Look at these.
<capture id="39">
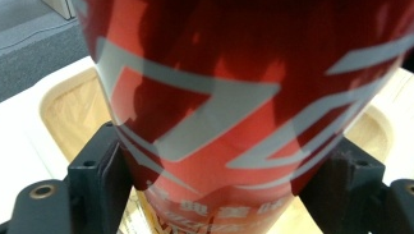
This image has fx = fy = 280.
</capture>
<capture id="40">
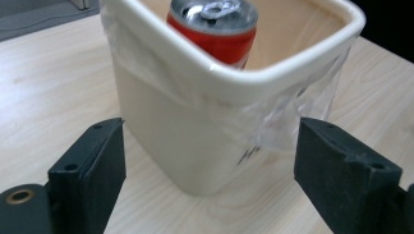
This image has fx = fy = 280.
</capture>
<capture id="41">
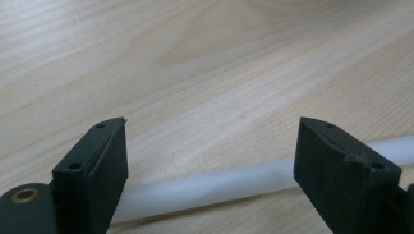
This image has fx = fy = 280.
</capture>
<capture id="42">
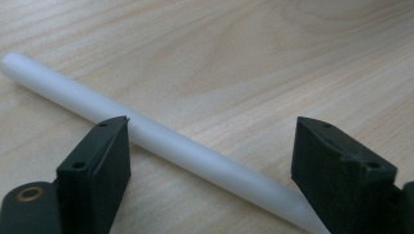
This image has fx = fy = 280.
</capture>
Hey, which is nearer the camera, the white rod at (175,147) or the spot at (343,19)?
the white rod at (175,147)
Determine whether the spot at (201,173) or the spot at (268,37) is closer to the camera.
the spot at (201,173)
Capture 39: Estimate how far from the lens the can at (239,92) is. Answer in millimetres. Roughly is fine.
42 mm
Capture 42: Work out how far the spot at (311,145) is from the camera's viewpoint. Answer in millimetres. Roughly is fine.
86 mm
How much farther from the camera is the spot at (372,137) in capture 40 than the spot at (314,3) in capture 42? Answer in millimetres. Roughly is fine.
182 mm
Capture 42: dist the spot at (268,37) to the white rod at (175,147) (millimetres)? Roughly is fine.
81 mm
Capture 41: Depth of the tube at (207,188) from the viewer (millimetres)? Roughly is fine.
108 mm
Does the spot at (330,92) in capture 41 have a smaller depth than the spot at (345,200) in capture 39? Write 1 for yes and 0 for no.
0
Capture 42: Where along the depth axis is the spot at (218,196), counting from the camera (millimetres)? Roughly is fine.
107 mm
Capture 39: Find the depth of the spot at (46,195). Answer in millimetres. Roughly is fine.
63 mm
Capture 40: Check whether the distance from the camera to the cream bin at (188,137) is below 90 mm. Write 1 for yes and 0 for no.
0
